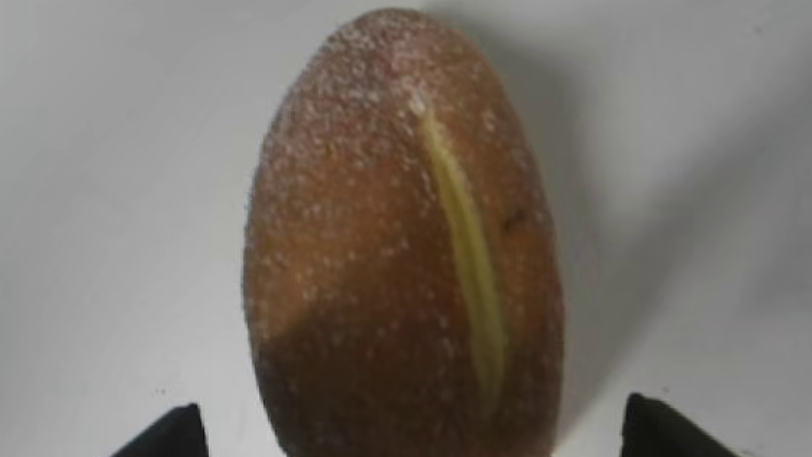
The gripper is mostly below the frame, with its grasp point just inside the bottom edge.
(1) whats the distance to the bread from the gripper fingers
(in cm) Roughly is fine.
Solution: ~3 cm
